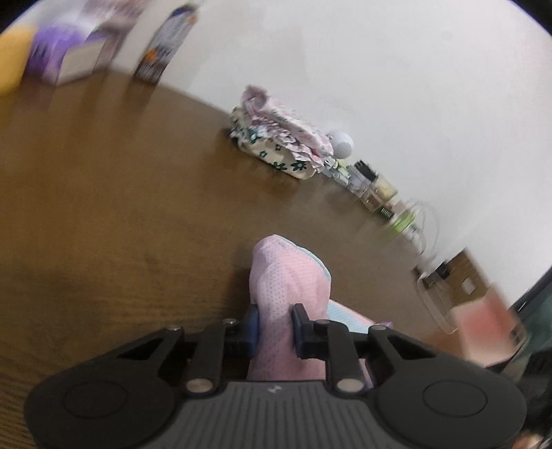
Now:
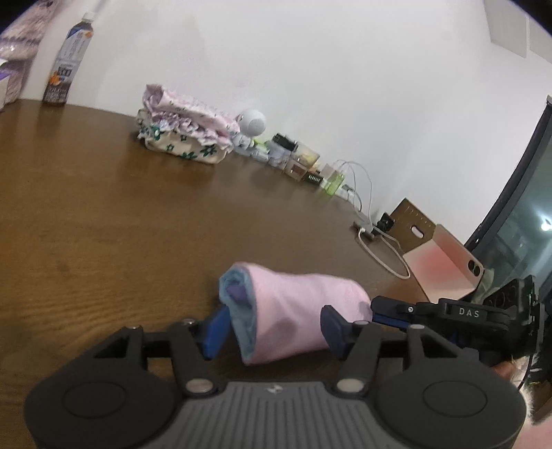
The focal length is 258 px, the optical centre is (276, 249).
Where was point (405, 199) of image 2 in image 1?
[464, 251]
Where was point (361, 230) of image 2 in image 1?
[422, 275]
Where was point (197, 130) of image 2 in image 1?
[293, 143]
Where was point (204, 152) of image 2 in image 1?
[295, 166]
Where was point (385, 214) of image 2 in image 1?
[443, 262]
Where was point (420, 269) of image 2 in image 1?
[466, 326]
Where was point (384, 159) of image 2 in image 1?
[453, 206]
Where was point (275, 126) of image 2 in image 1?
[359, 152]
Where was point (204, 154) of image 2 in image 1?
[294, 168]
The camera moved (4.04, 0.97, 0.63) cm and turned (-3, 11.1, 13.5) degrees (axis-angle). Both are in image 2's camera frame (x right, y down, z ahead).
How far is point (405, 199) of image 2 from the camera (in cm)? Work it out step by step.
In image 1: (464, 251)
Lens distortion: too large to triangulate
Depth: about 138.7 cm
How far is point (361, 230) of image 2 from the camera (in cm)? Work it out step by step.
In image 1: (422, 275)
Lens distortion: too large to triangulate
Depth: about 69.1 cm
